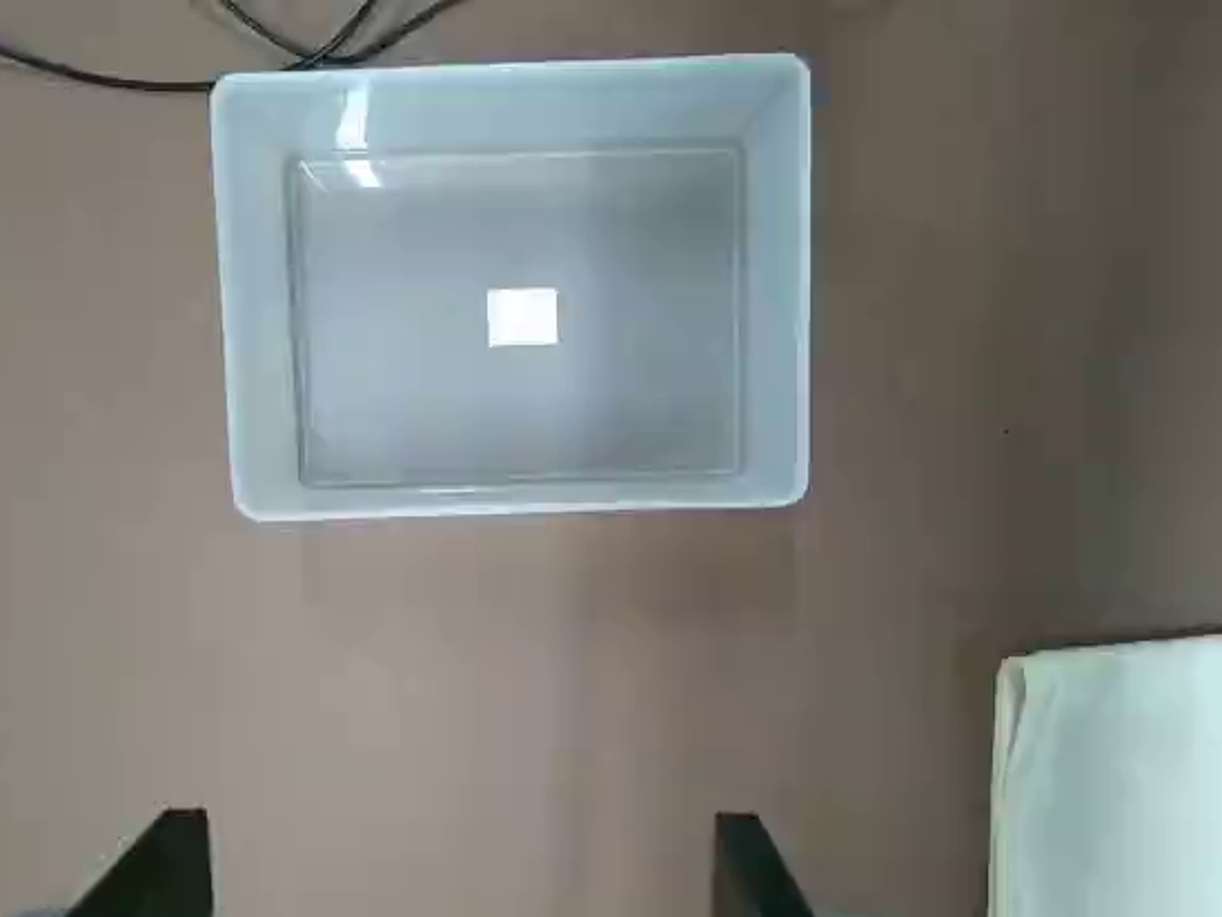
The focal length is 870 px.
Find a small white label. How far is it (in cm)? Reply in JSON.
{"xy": [521, 317], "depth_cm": 57.1}
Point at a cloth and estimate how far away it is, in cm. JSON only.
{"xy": [1105, 802], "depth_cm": 58.2}
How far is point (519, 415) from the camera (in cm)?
57.8
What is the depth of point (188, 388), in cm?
57.8
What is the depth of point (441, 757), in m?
0.601
